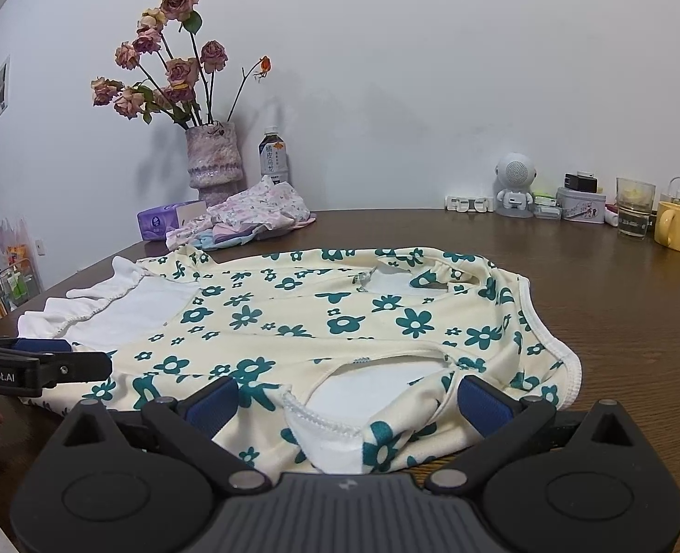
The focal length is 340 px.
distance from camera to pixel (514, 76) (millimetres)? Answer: Around 596 mm.
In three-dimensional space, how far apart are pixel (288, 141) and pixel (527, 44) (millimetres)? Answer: About 617 mm, straight-line.
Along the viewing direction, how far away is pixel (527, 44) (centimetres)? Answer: About 56 cm.
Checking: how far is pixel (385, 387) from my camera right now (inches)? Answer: About 8 in.
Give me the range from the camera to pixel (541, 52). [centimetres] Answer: I'd say 55 cm.
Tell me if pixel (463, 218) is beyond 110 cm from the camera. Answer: no
